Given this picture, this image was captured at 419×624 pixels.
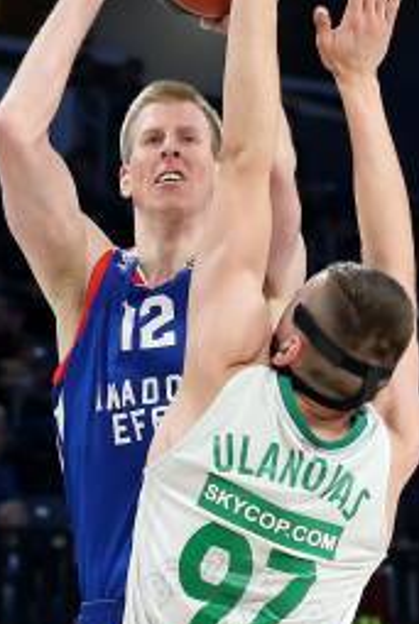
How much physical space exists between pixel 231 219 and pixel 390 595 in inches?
457

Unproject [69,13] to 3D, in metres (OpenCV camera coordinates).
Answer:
(-0.28, -0.60, 5.51)

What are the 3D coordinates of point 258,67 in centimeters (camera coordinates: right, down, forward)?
(9, -43, 481)

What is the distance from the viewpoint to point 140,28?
86.9ft

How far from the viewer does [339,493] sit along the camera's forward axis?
184 inches

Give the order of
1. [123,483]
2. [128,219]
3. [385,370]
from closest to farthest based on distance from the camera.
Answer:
[385,370]
[123,483]
[128,219]

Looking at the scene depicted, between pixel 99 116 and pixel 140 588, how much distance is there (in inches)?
710

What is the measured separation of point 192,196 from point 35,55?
21.4 inches

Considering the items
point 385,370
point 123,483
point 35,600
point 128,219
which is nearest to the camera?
point 385,370

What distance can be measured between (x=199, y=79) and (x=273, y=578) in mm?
22202

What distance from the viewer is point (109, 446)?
572 centimetres

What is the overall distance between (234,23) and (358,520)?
900 millimetres

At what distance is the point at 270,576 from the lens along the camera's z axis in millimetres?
4645

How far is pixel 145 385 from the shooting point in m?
5.72

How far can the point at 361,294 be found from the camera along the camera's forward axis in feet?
15.0

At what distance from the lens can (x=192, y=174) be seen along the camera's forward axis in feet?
19.2

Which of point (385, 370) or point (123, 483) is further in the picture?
point (123, 483)

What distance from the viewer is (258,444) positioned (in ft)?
15.1

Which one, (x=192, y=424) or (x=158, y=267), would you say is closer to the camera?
(x=192, y=424)

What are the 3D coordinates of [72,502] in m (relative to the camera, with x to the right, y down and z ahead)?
(-0.29, 0.41, 5.80)

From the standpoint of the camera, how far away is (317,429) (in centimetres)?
467

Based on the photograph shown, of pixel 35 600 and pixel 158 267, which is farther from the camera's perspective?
pixel 35 600

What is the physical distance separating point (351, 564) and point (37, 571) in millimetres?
10341
